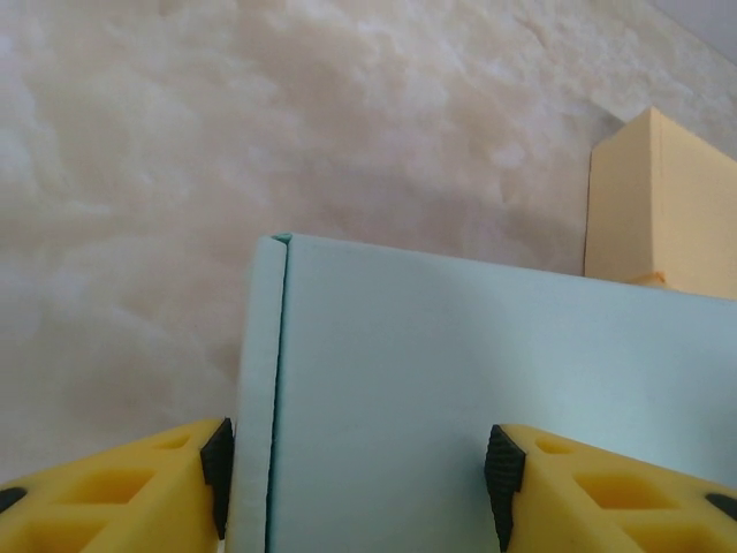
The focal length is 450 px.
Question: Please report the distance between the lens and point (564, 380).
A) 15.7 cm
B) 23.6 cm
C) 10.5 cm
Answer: C

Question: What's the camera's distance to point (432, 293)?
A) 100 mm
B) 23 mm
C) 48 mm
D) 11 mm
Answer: A

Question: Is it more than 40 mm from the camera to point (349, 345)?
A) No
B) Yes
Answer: B

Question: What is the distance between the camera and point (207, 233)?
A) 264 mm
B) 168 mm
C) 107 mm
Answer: B

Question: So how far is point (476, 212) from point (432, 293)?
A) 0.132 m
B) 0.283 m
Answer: A

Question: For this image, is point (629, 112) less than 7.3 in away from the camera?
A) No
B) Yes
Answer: A

